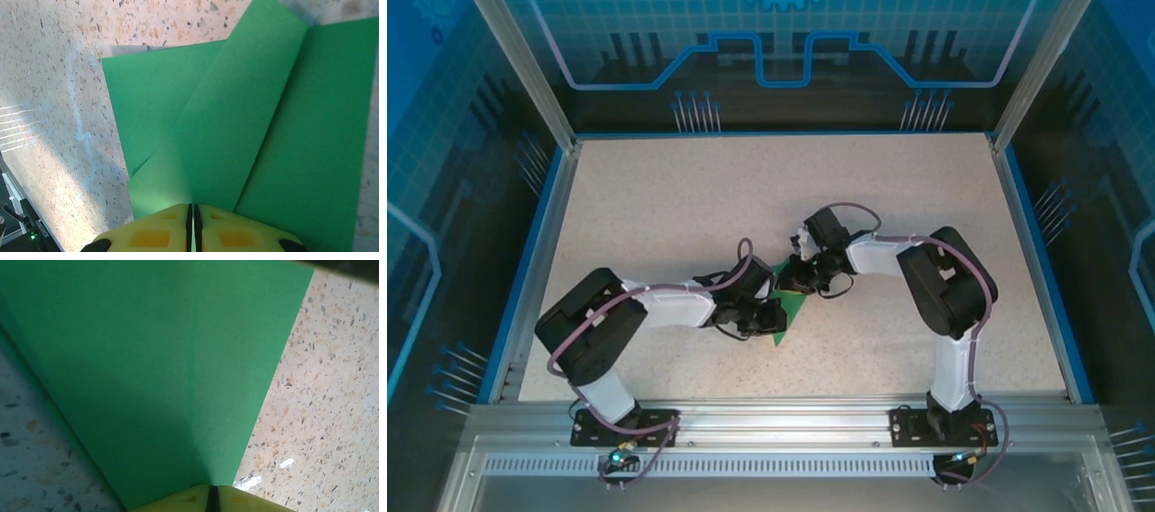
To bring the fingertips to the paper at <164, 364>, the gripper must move 0.014 m to the left, 0.050 m up and 0.000 m forward.
